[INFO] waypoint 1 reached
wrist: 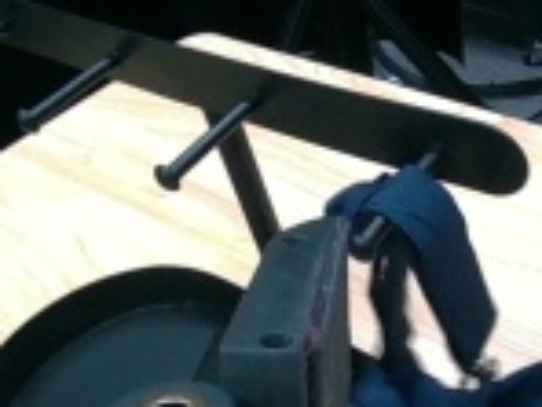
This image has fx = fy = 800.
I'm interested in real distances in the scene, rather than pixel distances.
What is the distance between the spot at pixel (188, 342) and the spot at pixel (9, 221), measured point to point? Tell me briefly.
20.9 cm or so.
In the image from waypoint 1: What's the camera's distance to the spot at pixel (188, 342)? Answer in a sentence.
Its depth is about 43.7 cm.
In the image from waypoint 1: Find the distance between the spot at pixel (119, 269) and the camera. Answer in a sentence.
The spot at pixel (119, 269) sits about 51.2 cm away.
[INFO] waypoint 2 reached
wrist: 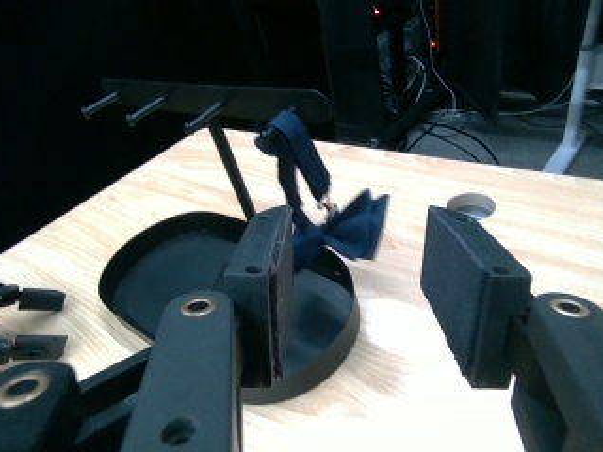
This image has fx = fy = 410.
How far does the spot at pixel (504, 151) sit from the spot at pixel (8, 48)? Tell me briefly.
Close to 161.3 cm.
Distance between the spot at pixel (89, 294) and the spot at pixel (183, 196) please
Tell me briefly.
Somewhere around 18.8 cm.
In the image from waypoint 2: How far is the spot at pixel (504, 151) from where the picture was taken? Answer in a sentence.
It's roughly 159.8 cm from the lens.
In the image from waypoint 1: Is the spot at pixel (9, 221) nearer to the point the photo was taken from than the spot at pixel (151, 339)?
nope
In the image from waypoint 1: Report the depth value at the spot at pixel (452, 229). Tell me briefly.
20.5 cm or so.
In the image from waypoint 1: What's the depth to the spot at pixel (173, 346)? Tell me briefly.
About 43.9 cm from the camera.
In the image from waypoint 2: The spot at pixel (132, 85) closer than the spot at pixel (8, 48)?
yep
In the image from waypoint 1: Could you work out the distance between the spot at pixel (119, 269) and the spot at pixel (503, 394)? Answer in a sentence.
That's roughly 31.8 cm.
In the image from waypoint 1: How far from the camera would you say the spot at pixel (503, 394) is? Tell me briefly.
Somewhere near 23.9 cm.
